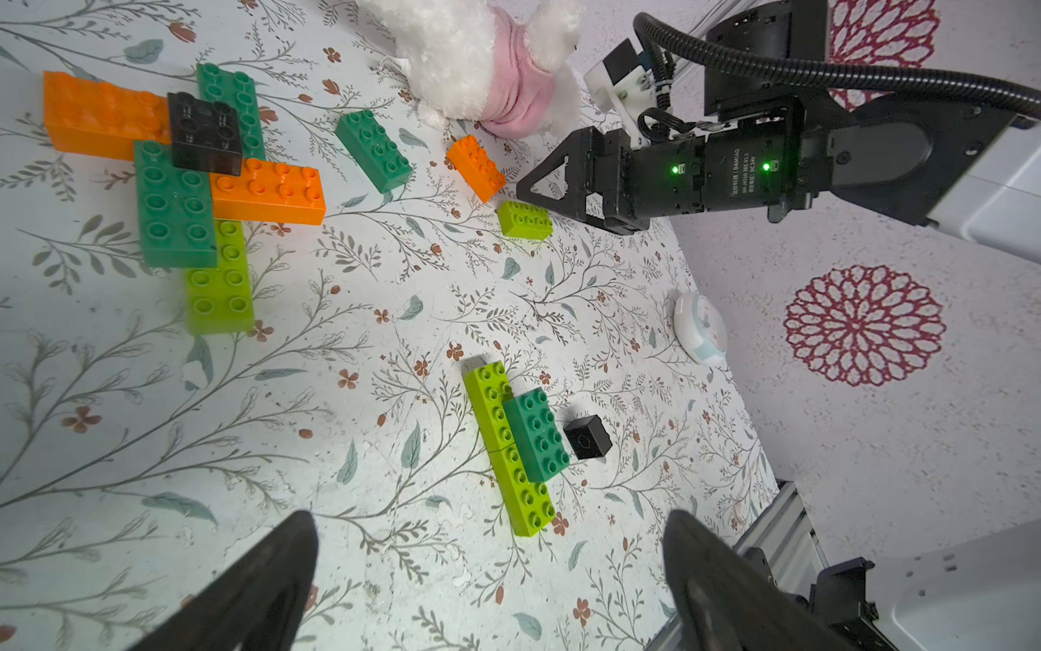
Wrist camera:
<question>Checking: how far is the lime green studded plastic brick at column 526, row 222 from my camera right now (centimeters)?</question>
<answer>about 41.3 cm</answer>
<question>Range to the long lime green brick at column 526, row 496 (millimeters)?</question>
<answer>about 286 mm</answer>
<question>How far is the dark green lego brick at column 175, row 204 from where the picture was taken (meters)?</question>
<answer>about 0.204 m</answer>
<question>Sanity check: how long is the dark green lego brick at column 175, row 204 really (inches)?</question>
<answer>about 2.5 in</answer>
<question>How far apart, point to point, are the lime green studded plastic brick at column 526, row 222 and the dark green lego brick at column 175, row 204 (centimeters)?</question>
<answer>about 30.2 cm</answer>
